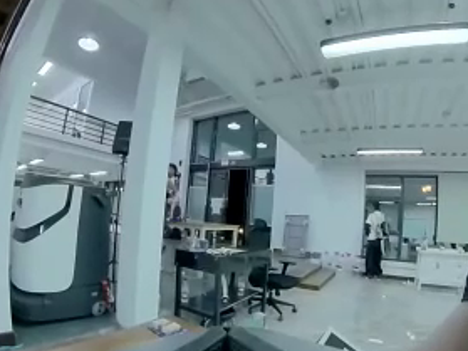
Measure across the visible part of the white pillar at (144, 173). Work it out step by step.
Real span ≈ 31.0 cm
Opposite edges: (124, 172), (166, 176)
Span in the image = √((166 − 124)² + (176 − 172)²) = 42 px
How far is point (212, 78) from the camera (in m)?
2.513
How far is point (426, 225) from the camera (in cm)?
439.3
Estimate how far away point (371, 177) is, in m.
4.967
